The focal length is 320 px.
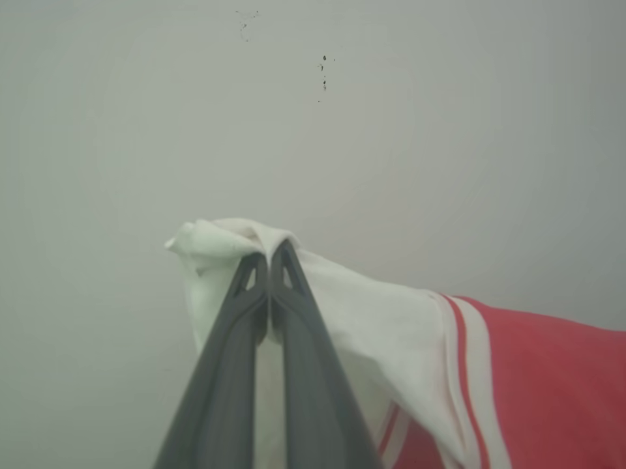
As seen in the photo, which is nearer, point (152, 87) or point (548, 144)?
point (152, 87)

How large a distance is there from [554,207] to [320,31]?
0.391 m

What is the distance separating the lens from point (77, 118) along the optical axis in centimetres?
31.6

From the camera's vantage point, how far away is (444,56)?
388 mm

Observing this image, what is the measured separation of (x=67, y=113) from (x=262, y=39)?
0.749 feet

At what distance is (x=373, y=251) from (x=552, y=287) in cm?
28.3

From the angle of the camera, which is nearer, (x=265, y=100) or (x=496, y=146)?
(x=265, y=100)

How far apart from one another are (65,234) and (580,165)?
668mm

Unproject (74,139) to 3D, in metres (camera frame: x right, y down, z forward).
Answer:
(-0.263, -0.105, 0.319)

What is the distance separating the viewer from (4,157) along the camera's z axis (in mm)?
307

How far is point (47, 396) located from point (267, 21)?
0.534m

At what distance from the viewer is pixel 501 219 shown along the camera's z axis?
450mm

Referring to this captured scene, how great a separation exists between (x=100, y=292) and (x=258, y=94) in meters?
0.299

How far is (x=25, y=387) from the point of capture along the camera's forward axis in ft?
1.194

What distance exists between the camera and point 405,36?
0.373 m

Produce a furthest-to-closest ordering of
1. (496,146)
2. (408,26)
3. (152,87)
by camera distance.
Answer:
1. (496,146)
2. (408,26)
3. (152,87)

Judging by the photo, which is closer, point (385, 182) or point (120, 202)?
point (120, 202)

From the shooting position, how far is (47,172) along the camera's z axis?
320 millimetres

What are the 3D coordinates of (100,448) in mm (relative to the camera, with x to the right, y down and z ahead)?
(-288, 294, 403)

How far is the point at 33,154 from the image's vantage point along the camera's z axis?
313 mm

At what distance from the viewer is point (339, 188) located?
0.394 meters

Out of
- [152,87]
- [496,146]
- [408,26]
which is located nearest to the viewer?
[152,87]

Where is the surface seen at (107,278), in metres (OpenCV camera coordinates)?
(-0.244, 0.053, 0.357)
